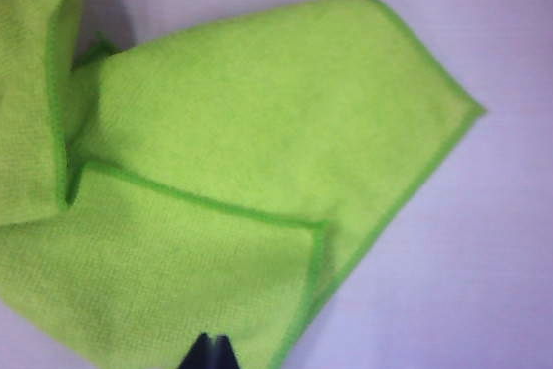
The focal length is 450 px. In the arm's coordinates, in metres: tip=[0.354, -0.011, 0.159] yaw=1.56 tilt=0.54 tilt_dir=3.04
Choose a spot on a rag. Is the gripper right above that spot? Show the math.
Rag: pixel (198, 209)
Where the gripper would land: (223, 250)
Offset right in the image ≈ -0.011 m
Offset up in the image ≈ 0.018 m
Image right, in the arm's axes = (cos(yaw), sin(yaw)) = (cos(1.56), sin(1.56)) = (0.011, 1.000)
Image up, in the arm's axes = (-sin(yaw), cos(yaw)) = (-1.000, 0.011)
Move = offset right × image right + offset up × image up = -0.011 × (0.011, 1.000) + 0.018 × (-1.000, 0.011) = (-0.018, -0.011) m
New position = tip + move = (0.354, -0.011) + (-0.018, -0.011) = (0.336, -0.022) m
Distance to move = √((-0.018)² + (-0.011)²) = 0.021 m
Lined up (within 0.02 m)? 0.021 ≥ 0.02, so no
